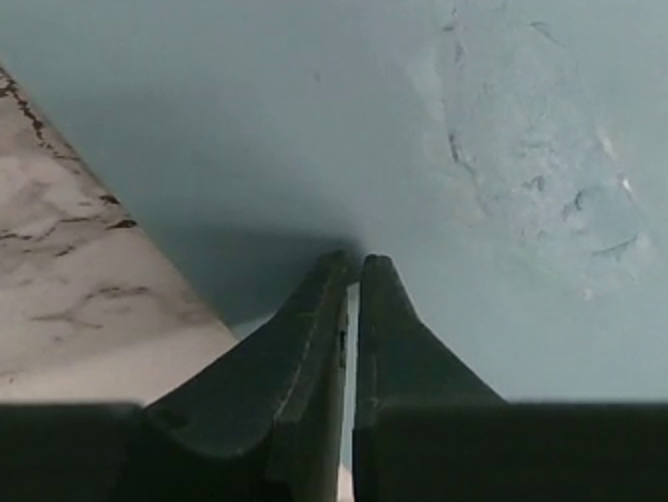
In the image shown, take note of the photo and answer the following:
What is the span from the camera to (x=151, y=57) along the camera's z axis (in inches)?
4.90

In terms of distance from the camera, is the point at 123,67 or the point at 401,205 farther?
the point at 401,205

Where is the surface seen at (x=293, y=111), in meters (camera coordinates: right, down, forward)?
(-0.007, -0.024, 0.136)

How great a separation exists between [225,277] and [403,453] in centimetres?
11.7

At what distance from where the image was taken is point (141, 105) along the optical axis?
0.419ft

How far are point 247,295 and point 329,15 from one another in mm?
55

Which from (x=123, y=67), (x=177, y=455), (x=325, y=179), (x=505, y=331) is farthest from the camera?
(x=505, y=331)

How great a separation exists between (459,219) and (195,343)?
57 millimetres

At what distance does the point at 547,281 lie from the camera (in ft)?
0.57

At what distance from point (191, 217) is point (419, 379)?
0.214 ft

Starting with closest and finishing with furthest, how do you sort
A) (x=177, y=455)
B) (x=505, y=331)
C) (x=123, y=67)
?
(x=177, y=455) < (x=123, y=67) < (x=505, y=331)

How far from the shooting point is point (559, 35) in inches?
5.64

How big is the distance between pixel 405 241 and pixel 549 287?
40mm

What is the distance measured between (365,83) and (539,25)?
0.04 metres

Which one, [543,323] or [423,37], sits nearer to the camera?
[423,37]

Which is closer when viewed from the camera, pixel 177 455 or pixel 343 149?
pixel 177 455

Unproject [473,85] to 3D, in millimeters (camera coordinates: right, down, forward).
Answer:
(26, -31, 144)

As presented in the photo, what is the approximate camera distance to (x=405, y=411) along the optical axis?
0.04 m

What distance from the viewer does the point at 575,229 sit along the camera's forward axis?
169 millimetres

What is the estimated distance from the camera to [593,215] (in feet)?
0.55

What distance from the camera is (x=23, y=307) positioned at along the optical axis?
141 mm

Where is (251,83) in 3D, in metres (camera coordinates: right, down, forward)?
(-0.014, -0.028, 0.131)

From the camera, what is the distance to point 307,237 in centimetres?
15.0
